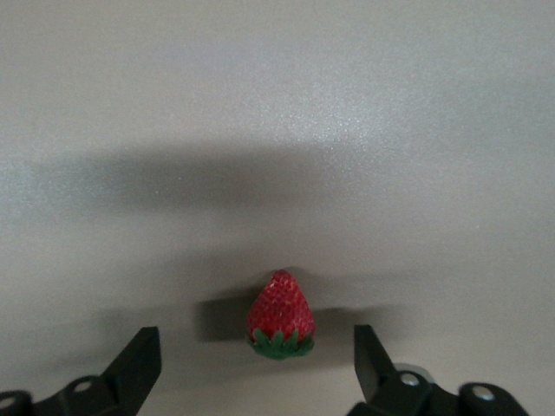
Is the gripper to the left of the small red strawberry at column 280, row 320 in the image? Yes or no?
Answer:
yes
